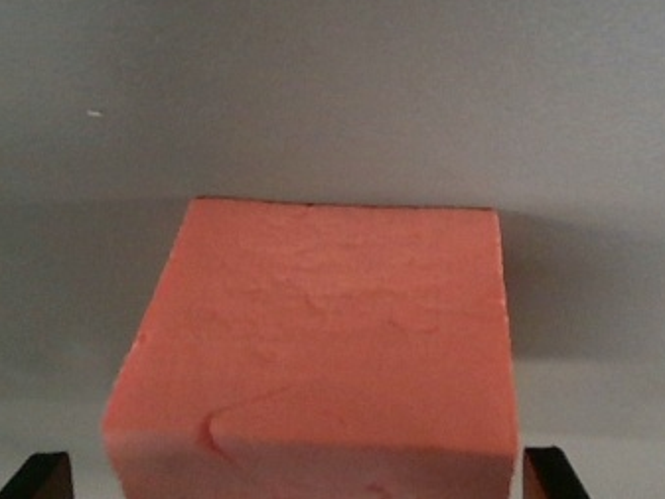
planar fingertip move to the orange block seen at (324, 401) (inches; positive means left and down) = [-0.3, -1.2]
